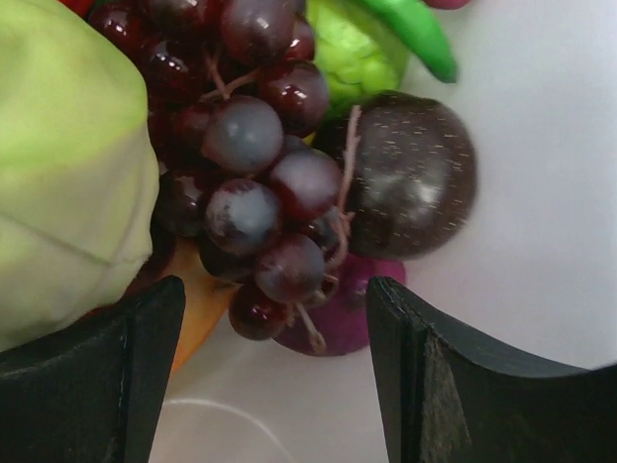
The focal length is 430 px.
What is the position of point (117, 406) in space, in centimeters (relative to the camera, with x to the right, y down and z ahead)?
(-4.0, 3.7, 8.9)

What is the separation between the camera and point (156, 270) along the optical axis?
0.481 ft

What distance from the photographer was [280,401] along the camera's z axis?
0.622 feet

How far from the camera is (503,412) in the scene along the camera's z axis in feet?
0.186

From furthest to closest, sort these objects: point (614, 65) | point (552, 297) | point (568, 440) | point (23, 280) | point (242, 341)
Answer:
point (242, 341) > point (552, 297) > point (614, 65) > point (23, 280) > point (568, 440)

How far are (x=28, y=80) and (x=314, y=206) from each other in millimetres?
72

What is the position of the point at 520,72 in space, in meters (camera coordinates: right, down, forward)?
(0.067, -0.050, 0.136)

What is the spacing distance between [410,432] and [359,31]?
0.424 ft

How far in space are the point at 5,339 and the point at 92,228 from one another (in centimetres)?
2.6

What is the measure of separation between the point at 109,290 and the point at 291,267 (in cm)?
4.8

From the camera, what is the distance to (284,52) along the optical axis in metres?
0.119

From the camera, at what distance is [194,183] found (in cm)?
11.9

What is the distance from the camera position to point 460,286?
178 mm

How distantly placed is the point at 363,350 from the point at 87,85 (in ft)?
0.599

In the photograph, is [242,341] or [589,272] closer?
[589,272]

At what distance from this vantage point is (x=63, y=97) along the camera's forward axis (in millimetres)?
70

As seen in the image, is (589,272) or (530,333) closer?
(589,272)

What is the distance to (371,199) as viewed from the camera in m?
0.139

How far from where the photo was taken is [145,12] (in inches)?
4.66

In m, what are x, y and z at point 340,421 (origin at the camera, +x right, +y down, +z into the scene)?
(0.013, 0.078, 0.174)

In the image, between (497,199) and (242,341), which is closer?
(497,199)

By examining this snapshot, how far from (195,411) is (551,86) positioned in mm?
179

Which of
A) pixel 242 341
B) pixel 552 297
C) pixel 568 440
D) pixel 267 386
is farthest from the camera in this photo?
pixel 242 341
